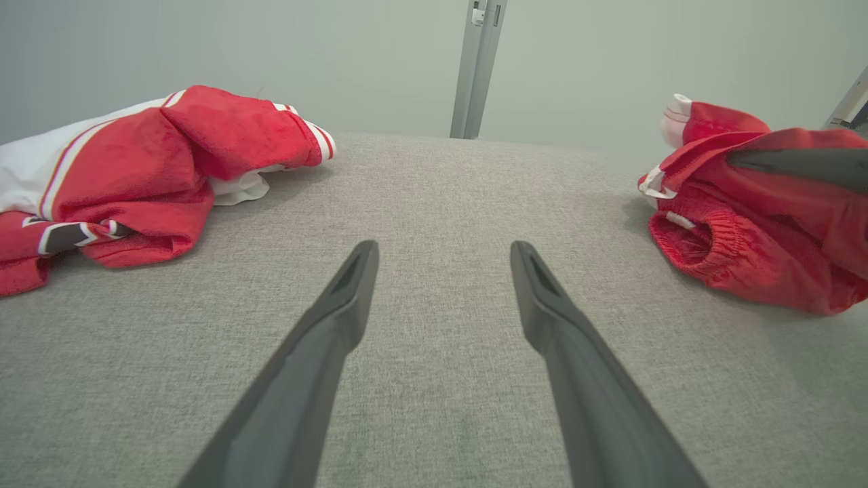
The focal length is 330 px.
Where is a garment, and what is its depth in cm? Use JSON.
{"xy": [746, 231], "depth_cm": 21.2}
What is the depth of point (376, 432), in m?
0.141
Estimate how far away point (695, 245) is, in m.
0.246
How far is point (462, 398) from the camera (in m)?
0.156
